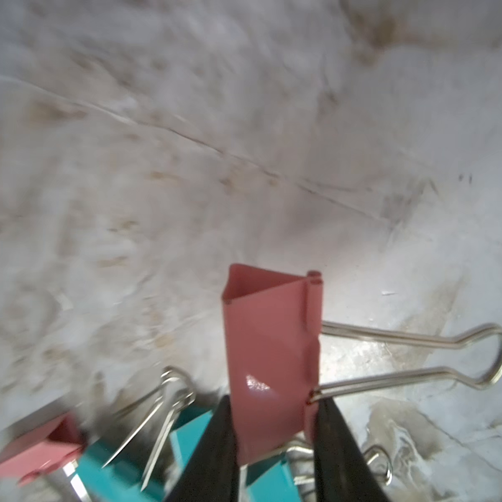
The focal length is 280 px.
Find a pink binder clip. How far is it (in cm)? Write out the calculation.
Location: (42, 450)
Endpoints: (21, 435), (40, 475)
Apparent size = √((40 − 21)² + (475 − 435)²) = 44 px
Real size ≈ 2.6 cm
Distance = focal length × real size / apparent size = 280 × 2.6 / 44 = 16.5 cm
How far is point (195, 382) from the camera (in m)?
0.164
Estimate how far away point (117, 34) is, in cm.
14.0
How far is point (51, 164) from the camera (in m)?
0.153
